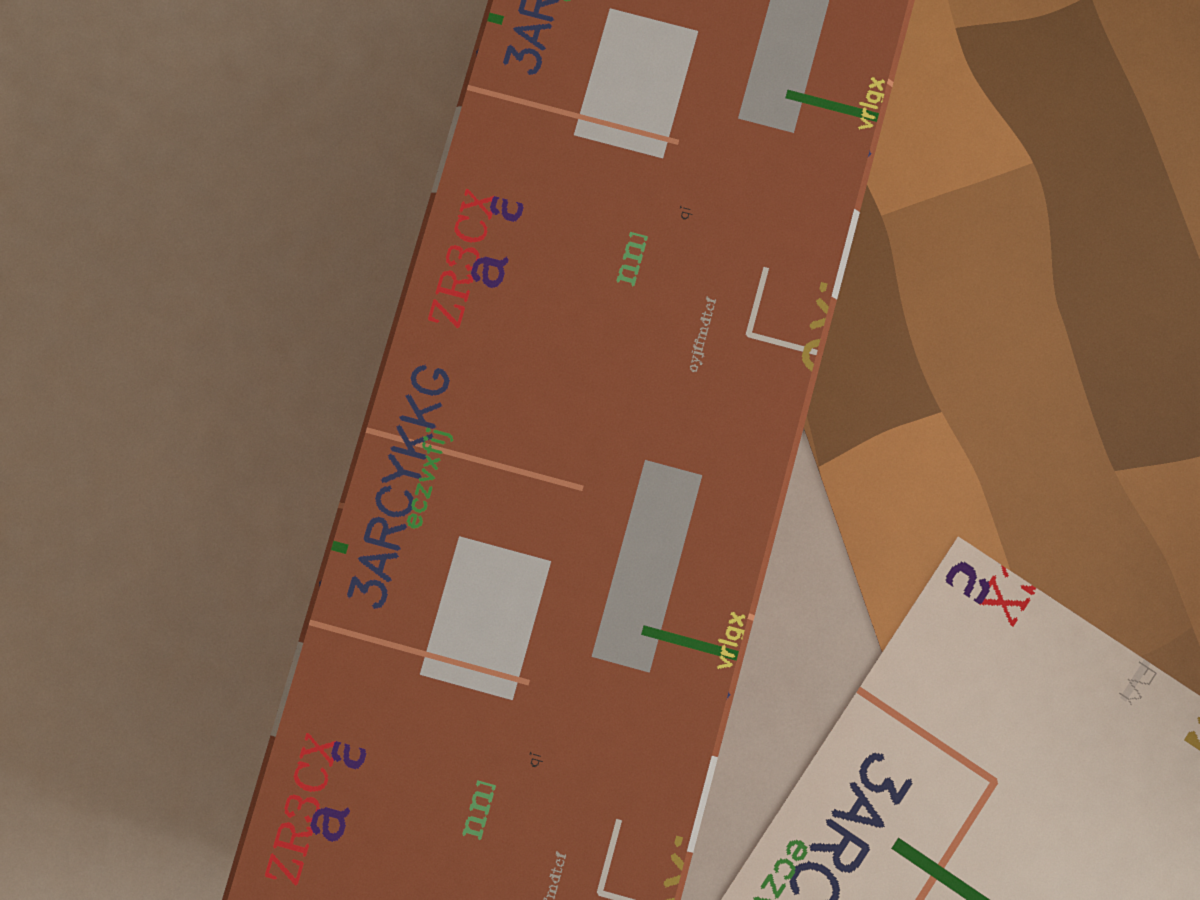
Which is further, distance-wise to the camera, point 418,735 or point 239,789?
point 239,789

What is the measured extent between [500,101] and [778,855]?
196 mm

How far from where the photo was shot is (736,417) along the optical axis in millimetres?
236

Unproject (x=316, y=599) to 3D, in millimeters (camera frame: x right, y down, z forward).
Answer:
(-35, 18, 233)

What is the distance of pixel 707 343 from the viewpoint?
238mm

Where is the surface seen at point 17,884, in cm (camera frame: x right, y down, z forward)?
(-11.8, 8.8, 38.4)

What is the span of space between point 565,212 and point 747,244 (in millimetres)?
23

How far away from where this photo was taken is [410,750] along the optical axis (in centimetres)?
23.0

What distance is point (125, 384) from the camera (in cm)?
40.0

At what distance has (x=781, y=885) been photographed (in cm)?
38.3

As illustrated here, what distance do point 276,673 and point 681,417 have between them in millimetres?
180

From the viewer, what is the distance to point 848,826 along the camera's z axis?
38.5cm

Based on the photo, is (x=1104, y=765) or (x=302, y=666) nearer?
(x=302, y=666)

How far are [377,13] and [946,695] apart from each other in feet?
0.621

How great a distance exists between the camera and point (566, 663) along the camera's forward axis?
0.760ft

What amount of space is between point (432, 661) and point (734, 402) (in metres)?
0.049

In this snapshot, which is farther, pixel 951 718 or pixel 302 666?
pixel 951 718

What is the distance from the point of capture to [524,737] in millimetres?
230

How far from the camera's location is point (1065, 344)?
40.0 cm

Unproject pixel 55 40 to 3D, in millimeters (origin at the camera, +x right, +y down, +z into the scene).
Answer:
(-118, -89, 412)

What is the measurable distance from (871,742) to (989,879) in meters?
0.036
